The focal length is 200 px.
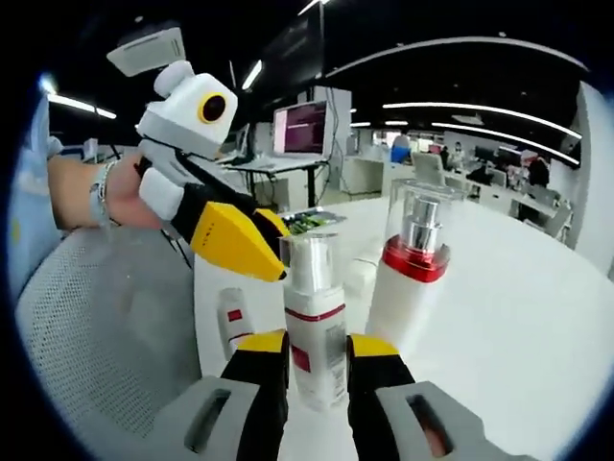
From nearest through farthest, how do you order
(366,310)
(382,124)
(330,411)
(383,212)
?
(330,411) → (366,310) → (383,212) → (382,124)

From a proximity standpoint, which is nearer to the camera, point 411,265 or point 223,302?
point 411,265

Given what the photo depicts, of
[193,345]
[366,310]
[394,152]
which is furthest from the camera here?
[394,152]

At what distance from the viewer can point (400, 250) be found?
10.9 centimetres

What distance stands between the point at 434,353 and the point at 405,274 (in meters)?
0.141

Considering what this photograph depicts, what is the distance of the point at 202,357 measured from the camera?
0.161m

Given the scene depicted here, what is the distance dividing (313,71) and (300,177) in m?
1.508

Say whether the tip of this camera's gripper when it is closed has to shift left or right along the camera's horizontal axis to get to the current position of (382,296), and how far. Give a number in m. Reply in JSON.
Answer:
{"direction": "right", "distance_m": 0.028}

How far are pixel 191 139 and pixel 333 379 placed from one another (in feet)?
0.639

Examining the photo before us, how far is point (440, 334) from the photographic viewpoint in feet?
0.618

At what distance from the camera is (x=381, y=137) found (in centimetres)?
465.9

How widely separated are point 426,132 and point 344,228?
536.4 cm

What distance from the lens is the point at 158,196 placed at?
79mm

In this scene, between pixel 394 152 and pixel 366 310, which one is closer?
pixel 366 310

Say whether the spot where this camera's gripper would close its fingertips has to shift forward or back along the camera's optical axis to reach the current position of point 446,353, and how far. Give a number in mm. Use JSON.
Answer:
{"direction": "forward", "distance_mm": 35}

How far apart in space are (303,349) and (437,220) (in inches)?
3.89

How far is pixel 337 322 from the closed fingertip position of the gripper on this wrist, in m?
0.032

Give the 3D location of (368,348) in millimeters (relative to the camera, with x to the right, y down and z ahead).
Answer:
(24, 52, 87)

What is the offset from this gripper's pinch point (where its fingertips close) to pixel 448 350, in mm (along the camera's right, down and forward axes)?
(130, 65, 39)

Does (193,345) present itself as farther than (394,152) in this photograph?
No

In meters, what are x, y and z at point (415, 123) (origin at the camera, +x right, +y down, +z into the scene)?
(2.483, -3.034, 4.183)

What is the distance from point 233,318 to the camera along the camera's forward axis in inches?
7.27

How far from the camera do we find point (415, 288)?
0.100m

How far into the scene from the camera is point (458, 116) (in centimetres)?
358.4

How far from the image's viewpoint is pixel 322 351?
0.095 metres

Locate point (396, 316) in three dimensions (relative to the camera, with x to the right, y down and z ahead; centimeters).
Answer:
(4.7, 4.6, 11.2)

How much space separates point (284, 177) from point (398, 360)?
197.0cm
